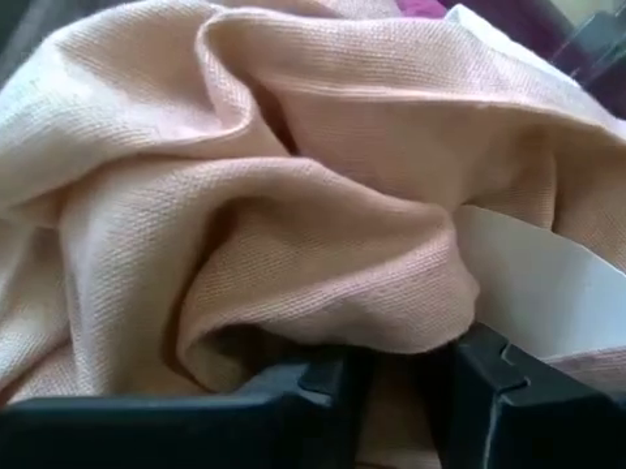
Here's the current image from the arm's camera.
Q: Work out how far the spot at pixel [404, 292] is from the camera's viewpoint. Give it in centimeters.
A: 6.8 centimeters
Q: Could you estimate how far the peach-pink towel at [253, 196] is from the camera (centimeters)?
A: 7.1 centimeters
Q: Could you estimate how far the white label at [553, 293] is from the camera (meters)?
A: 0.087 meters
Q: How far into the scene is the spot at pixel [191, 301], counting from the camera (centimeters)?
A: 7.8 centimeters
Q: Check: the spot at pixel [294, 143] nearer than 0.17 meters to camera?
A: Yes
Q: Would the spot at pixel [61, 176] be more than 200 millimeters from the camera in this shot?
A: No
